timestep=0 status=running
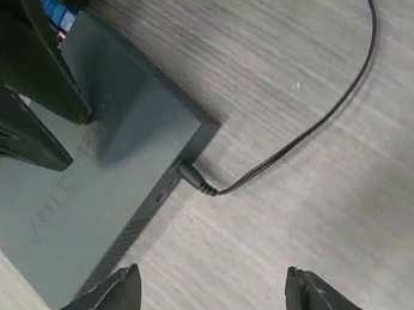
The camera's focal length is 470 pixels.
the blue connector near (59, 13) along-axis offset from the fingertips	19.2 cm.
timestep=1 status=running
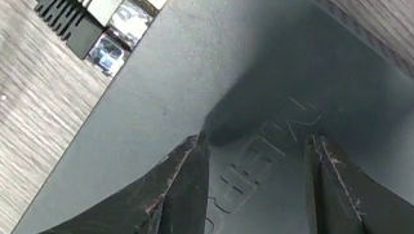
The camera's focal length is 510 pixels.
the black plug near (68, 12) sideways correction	Left 6.0 cm.
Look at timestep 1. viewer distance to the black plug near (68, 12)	15.6 cm.
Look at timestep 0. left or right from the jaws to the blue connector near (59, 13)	Left.
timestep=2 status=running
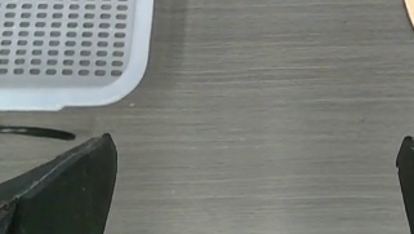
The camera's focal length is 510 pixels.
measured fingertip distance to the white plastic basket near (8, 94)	29.6 cm.
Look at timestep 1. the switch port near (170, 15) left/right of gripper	Left.
